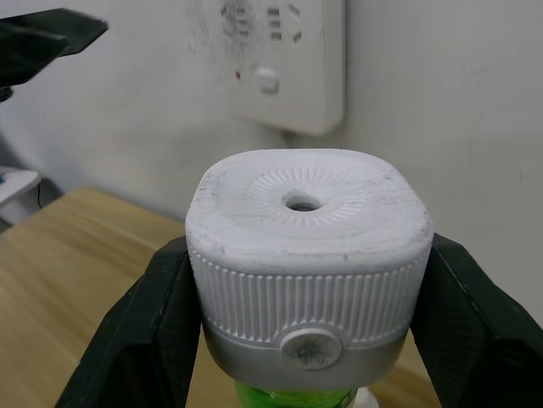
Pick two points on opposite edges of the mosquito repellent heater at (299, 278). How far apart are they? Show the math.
Physical size ≈ 4.9 cm
Endpoints: (194, 278), (422, 278)
Apparent size = 422 - 194 = 228 px
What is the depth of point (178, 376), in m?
0.07
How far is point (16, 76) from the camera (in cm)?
17.1
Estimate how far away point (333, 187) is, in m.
0.09
